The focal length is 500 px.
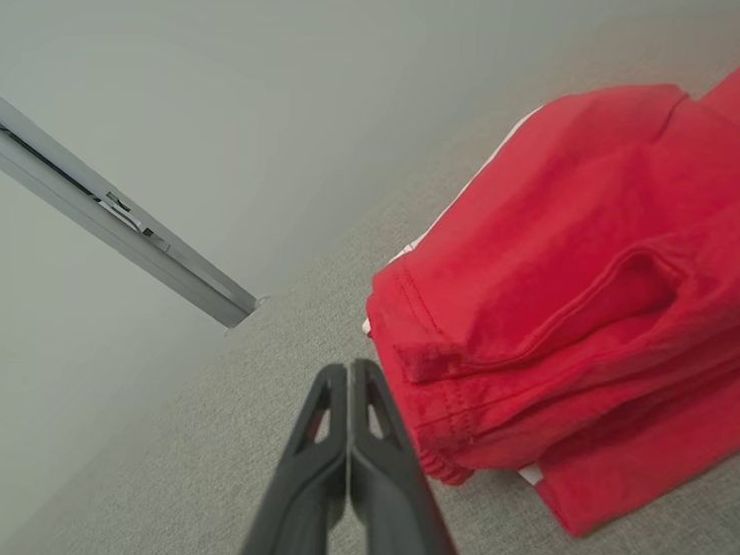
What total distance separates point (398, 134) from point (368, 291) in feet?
1.337

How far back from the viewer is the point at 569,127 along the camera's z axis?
21.2 cm

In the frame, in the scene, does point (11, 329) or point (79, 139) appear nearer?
point (79, 139)

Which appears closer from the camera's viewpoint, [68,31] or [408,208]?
[408,208]

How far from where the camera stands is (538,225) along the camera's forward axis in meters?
0.194

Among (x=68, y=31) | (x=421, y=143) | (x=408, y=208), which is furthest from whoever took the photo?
(x=421, y=143)

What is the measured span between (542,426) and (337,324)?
20.9 centimetres

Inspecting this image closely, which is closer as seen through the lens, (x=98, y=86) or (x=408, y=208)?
(x=408, y=208)

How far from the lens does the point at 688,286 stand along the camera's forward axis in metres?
0.140

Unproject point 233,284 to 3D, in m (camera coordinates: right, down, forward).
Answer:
(-0.216, 0.010, 0.778)

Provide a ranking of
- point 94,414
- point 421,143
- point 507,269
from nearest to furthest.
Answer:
point 507,269, point 421,143, point 94,414

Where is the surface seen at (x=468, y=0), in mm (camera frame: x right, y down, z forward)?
(116, -329, 633)

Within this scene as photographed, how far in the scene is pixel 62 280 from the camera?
70.5 centimetres

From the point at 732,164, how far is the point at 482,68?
0.553 m

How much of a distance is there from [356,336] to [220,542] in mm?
149

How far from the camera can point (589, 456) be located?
16.9 cm

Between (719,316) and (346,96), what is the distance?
592 millimetres

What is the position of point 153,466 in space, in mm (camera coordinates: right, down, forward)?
(-179, 156, 387)

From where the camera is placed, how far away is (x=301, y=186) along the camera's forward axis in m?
0.716

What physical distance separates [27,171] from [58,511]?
42.7 cm

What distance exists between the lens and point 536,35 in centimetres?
66.8

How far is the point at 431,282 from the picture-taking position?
0.662 ft

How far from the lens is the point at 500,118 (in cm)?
41.3
